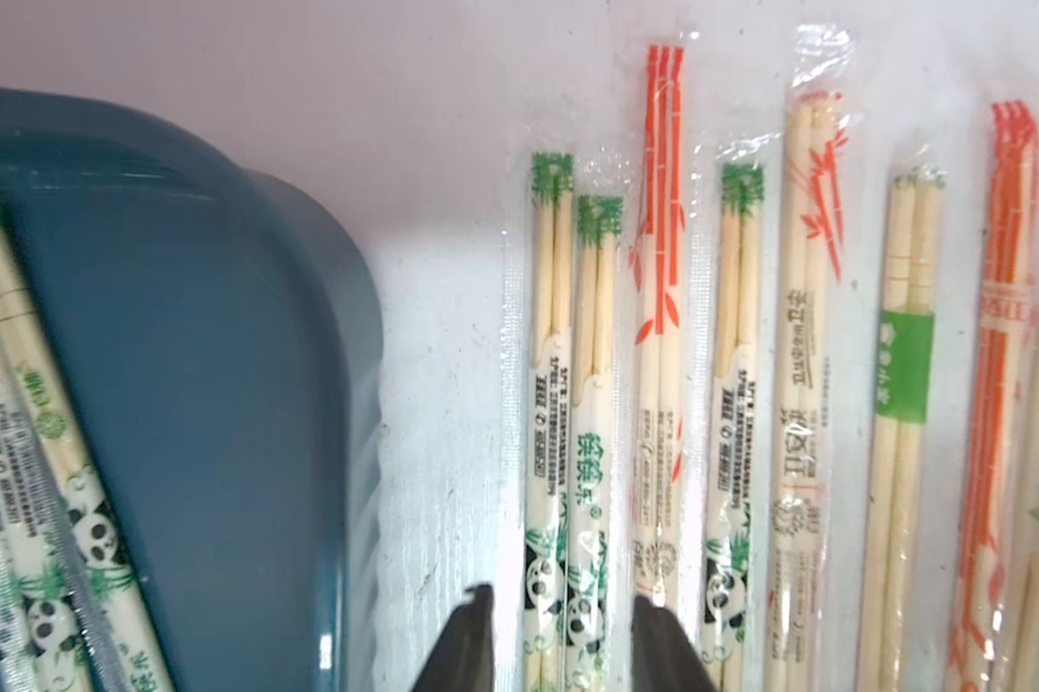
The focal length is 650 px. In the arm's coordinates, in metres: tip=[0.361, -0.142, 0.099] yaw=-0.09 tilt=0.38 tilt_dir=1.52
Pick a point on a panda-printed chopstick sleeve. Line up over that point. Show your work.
Panda-printed chopstick sleeve: at (593, 471)
Going straight down, the gripper lands at: (559, 450)
Offset right in the picture ≈ 0.009 m
Offset up in the picture ≈ -0.006 m
Picture right, in the arm's axes = (cos(yaw), sin(yaw)) = (cos(-0.09), sin(-0.09)) = (0.996, -0.090)
Picture up, in the arm's axes = (-sin(yaw), cos(yaw)) = (0.090, 0.996)
Move = offset right * picture right + offset up * picture up = 0.009 * (0.996, -0.090) + (-0.006) * (0.090, 0.996) = (0.008, -0.007) m
Goal = tip + move = (0.361, -0.142) + (0.008, -0.007) = (0.369, -0.149) m
Distance to move = sqrt(0.008^2 + (-0.007)^2) = 0.011 m
Lined up already (within 0.02 m)? 0.011 < 0.02, so yes
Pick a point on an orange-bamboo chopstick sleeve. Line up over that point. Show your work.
Orange-bamboo chopstick sleeve: at (799, 450)
Going straight down, the gripper lands at: (559, 450)
Offset right in the picture ≈ 0.064 m
Offset up in the picture ≈ 0.001 m
Picture right, in the arm's axes = (cos(yaw), sin(yaw)) = (cos(-0.09), sin(-0.09)) = (0.996, -0.090)
Picture up, in the arm's axes = (-sin(yaw), cos(yaw)) = (0.090, 0.996)
Move = offset right * picture right + offset up * picture up = 0.064 * (0.996, -0.090) + 0.001 * (0.090, 0.996) = (0.064, -0.005) m
Goal = tip + move = (0.361, -0.142) + (0.064, -0.005) = (0.425, -0.147) m
Distance to move = sqrt(0.064^2 + (-0.005)^2) = 0.064 m
Lined up already (within 0.02 m)? 0.064 >= 0.02, so no
